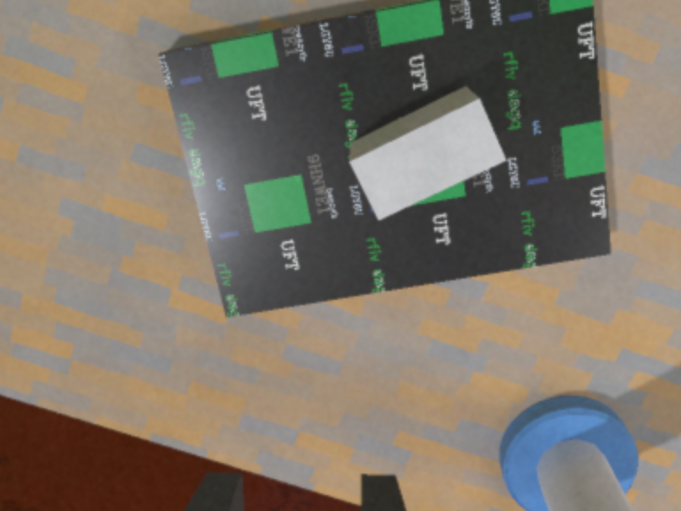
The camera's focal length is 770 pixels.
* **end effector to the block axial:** 253 millimetres
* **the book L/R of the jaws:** Right
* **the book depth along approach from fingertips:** 303 millimetres
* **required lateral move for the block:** Right
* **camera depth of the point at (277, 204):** 452 millimetres
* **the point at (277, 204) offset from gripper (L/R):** 34 millimetres to the left
